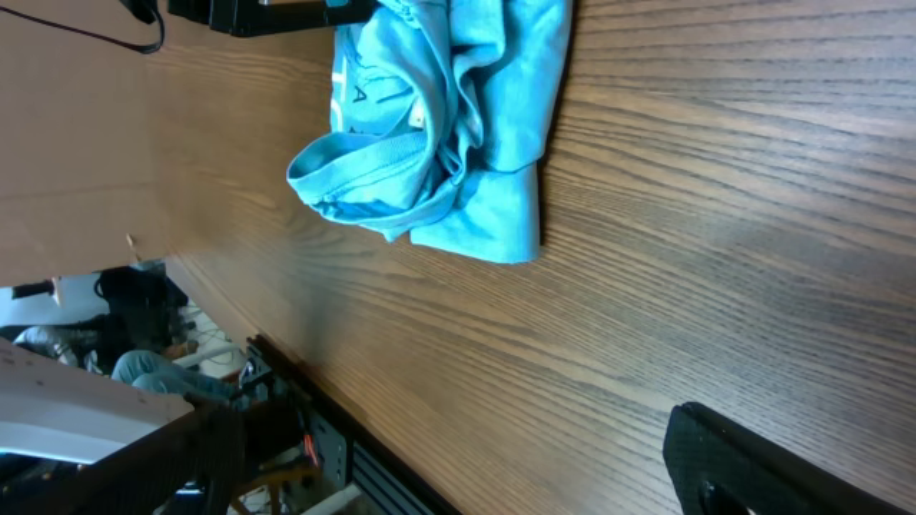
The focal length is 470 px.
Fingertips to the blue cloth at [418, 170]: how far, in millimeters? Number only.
194
